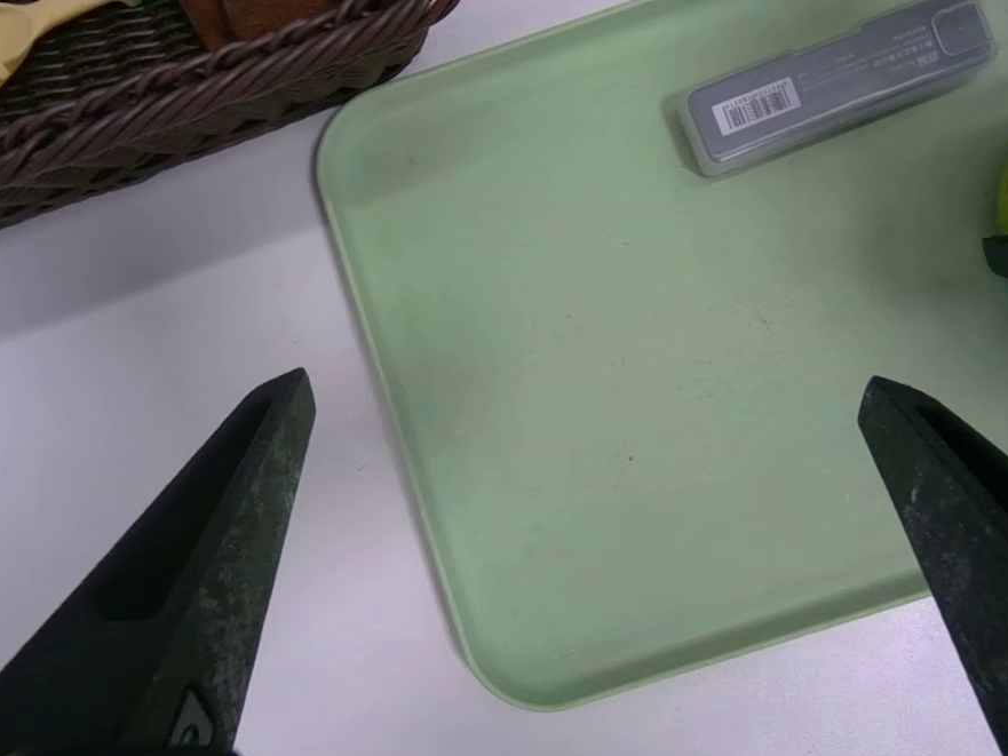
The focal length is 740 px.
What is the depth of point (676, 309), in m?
0.311
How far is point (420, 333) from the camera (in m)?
0.317
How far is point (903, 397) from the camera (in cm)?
11.2
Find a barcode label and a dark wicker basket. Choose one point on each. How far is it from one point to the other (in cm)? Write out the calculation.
Barcode label: pixel (770, 101), depth ≈ 29.7 cm
Dark wicker basket: pixel (124, 101), depth ≈ 22.8 cm
Offset across the image ≈ 22.6 cm
Depth offset = 29.7 - 22.8 = 6.9 cm
Total distance = √(offset across the image² + depth offset²) = √(22.6² + 6.9²) = 23.6 cm
